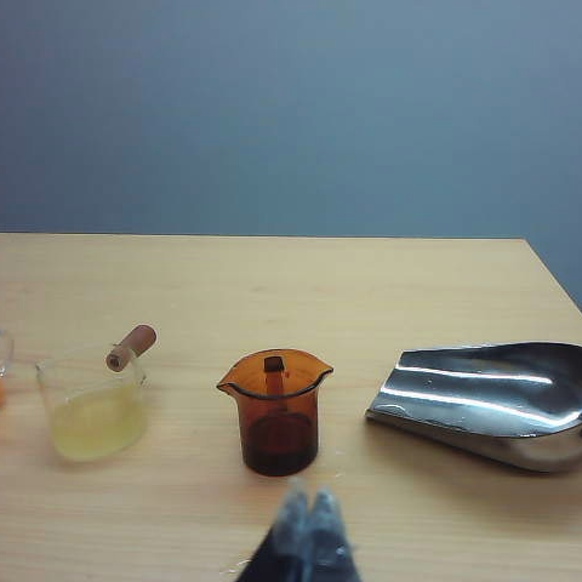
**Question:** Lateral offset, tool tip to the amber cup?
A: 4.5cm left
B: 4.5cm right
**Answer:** A

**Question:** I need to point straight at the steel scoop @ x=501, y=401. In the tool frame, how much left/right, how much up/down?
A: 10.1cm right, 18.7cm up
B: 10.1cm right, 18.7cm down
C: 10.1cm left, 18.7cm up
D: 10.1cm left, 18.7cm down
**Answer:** B

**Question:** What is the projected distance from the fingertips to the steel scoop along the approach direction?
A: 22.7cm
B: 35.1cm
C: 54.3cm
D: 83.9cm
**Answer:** A

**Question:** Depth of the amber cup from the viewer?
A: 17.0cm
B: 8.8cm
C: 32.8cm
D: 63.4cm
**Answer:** C

